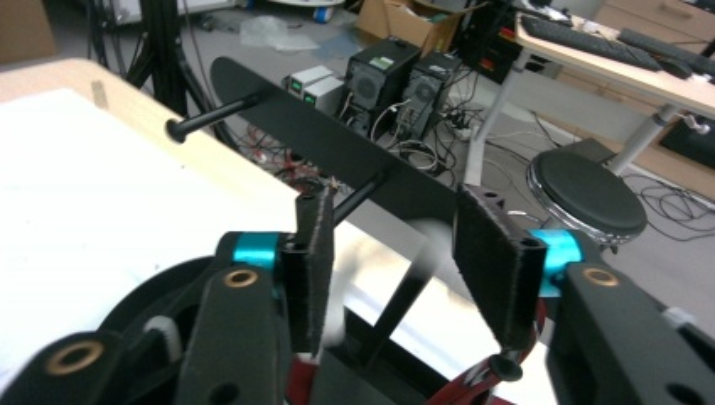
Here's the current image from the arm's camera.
Prompt: The spot at (179, 191) or the spot at (677, 132): which one is farther away from the camera?
Response: The spot at (677, 132).

Prompt: Not the pixel distance, the real one: how far is the spot at (179, 80) from the spot at (677, 132)?
Response: Around 2.39 m.

Prompt: Range to the spot at (179, 80)?
Response: Around 1.20 m.

Prompt: Estimate depth: the spot at (520, 90).
Response: Around 1.56 m.

Prompt: How far does the camera sit from the spot at (250, 44)?
Response: Around 2.08 m.

Prompt: Find the distance between the spot at (250, 44) and the spot at (179, 191).
Response: Around 1.99 m.

Prompt: Determine the distance from the spot at (540, 375) to the spot at (520, 90).
Response: Around 1.50 m.

Prompt: How far away from the viewer does the spot at (540, 375) sit?
Response: Around 0.31 m.

